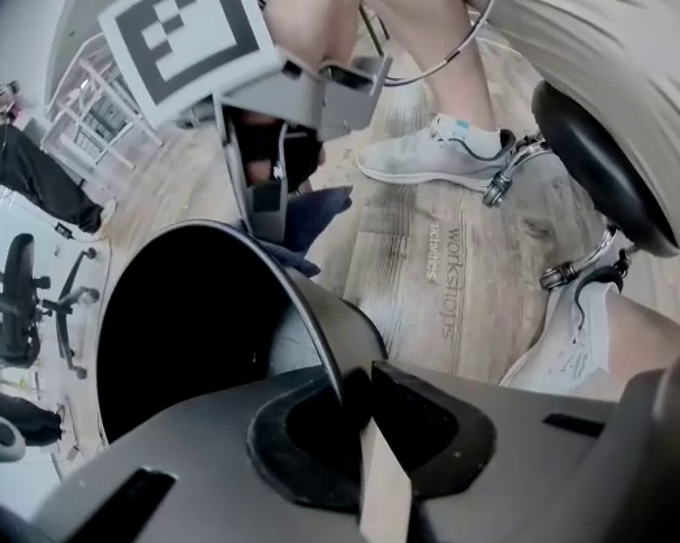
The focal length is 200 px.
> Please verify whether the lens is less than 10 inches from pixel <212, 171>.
No.
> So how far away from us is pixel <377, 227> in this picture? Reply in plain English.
Somewhere near 13.7 inches.
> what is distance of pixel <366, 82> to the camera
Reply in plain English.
Looks like 4.3 inches.
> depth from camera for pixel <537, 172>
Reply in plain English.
Estimated at 11.3 inches.
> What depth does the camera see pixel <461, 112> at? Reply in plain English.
Maybe 8.4 inches.
